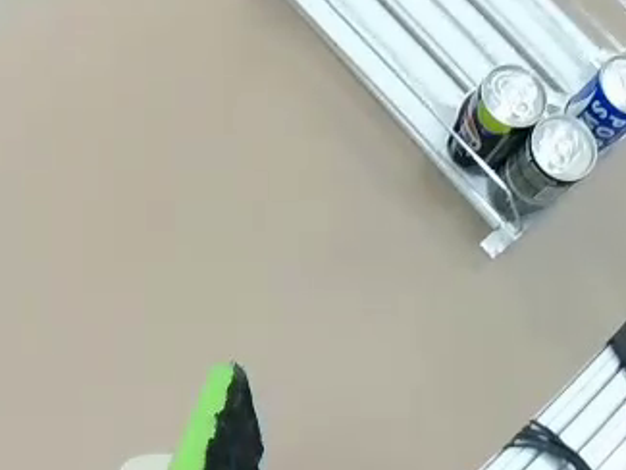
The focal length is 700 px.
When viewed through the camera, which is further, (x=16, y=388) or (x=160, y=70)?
(x=160, y=70)

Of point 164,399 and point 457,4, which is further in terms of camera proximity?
point 457,4

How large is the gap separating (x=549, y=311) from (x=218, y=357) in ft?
0.92

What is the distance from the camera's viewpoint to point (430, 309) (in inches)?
22.49

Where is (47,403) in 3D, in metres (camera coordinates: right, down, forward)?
(-0.219, 0.139, 0.536)

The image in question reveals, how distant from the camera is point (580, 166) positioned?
18.77 inches

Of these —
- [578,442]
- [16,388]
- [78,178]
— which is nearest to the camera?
[16,388]

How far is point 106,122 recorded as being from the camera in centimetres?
59.8

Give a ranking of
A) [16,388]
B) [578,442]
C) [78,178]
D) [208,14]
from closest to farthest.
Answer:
[16,388] < [78,178] < [208,14] < [578,442]

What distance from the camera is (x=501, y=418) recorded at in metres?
0.55

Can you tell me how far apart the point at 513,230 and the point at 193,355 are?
0.28 m

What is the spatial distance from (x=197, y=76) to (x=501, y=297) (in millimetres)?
332

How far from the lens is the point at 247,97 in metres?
0.61

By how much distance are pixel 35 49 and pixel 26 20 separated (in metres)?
0.04

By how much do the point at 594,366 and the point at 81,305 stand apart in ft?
1.73

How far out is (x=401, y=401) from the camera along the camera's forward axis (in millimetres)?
550

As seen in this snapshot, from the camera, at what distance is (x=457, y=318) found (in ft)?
1.87

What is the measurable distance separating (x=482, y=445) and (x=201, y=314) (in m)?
0.25

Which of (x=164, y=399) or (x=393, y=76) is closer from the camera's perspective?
(x=164, y=399)

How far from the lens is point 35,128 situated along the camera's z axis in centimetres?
59.4

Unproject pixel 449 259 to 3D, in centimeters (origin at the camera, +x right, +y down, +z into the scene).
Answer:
(11.5, 2.1, 58.3)

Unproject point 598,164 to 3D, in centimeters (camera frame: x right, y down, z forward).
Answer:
(26.6, -6.4, 61.2)

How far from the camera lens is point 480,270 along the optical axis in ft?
1.91
